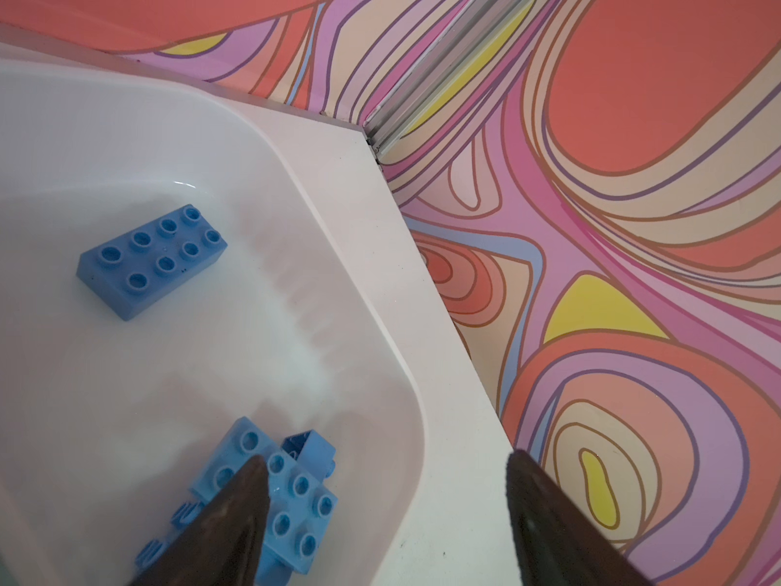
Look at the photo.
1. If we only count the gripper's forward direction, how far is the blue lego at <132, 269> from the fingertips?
3.5 in
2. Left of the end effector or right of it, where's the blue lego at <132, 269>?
left
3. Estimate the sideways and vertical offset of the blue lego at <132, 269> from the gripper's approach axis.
4.8 in to the left / 0.9 in up
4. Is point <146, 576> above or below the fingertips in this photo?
below
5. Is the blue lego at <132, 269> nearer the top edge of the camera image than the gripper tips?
yes
